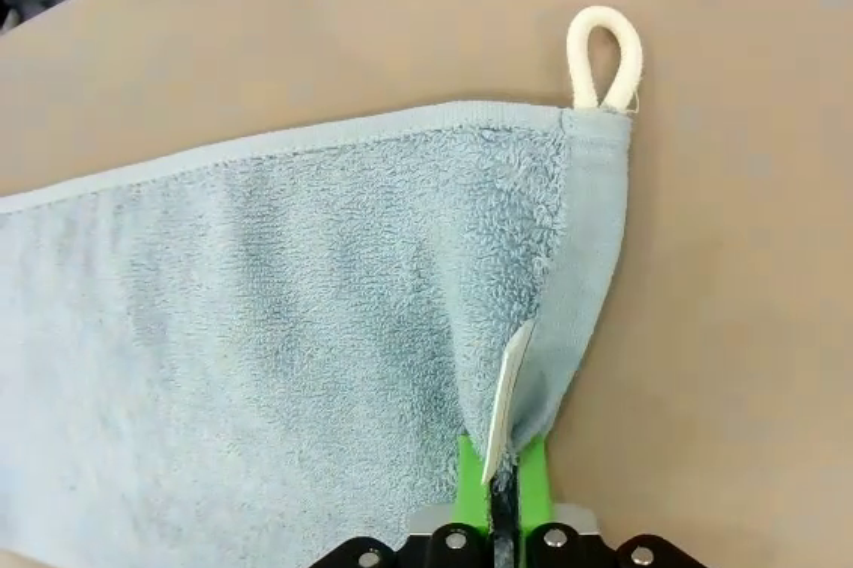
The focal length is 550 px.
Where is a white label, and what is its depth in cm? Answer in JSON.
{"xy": [508, 380], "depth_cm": 12.7}
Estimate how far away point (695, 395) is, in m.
0.148
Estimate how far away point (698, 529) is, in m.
0.157
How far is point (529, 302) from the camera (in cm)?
13.0
